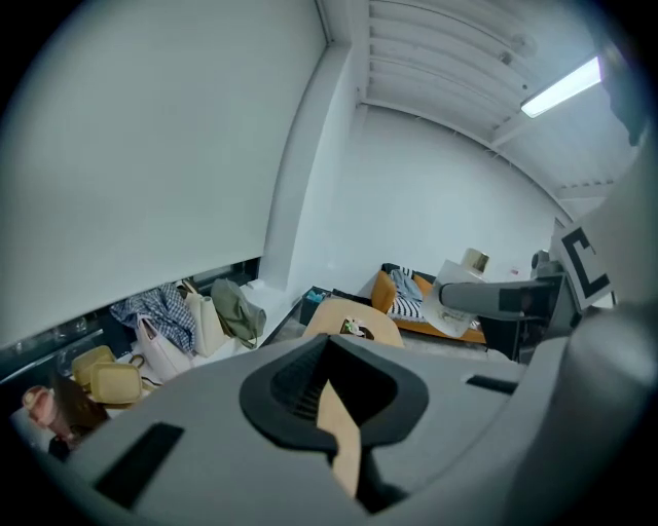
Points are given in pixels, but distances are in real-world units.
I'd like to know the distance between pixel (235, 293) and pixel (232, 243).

about 0.8 feet

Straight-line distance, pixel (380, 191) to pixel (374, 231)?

about 1.7 feet

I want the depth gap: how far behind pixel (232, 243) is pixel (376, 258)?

about 4.2 feet

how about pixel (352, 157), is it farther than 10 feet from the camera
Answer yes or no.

no

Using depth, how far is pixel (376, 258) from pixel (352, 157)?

about 4.4 feet

